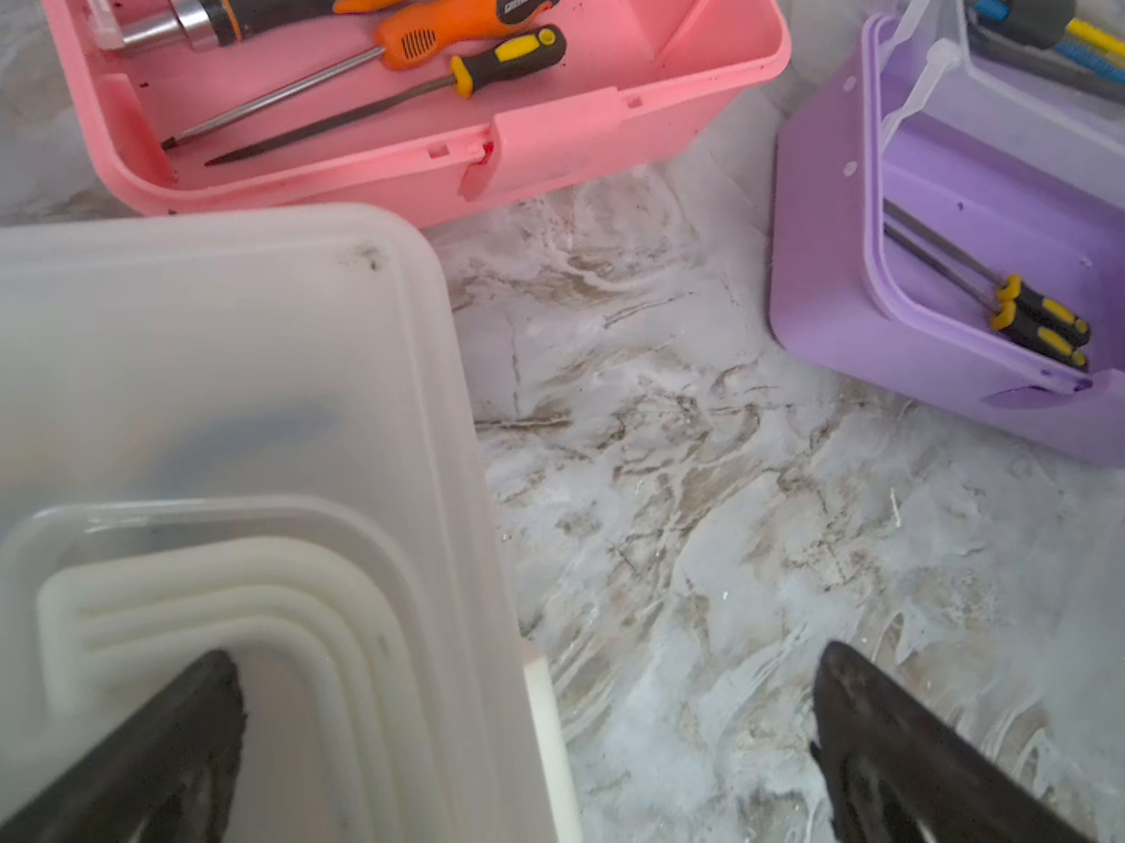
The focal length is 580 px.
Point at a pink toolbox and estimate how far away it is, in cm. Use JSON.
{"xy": [577, 105], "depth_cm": 19.1}
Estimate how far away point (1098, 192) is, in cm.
27.6
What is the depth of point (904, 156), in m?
0.346
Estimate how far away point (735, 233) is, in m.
0.309
